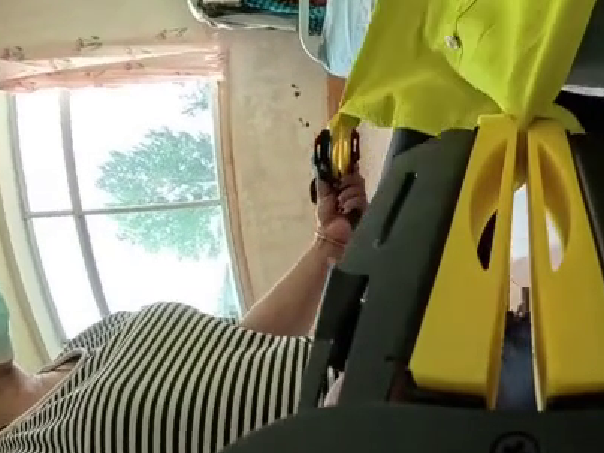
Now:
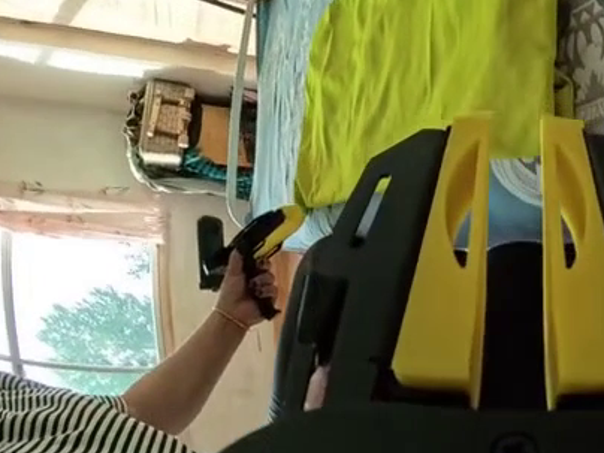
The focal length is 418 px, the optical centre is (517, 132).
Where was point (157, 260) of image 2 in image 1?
[218, 97]
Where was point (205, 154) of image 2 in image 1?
out of view
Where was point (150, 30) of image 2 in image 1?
out of view
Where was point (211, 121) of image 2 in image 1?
out of view
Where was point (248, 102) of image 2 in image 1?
out of view
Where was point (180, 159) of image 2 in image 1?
out of view
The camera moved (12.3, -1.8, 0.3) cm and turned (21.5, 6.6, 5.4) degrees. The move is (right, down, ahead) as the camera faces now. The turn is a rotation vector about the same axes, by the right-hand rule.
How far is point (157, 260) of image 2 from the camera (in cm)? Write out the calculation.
Match in image 1: (218, 97)
Lens distortion: too large to triangulate
Estimated depth ≈ 318.7 cm
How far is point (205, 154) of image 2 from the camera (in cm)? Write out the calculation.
Match in image 1: out of view, so can't triangulate
Estimated depth ≈ 307.4 cm
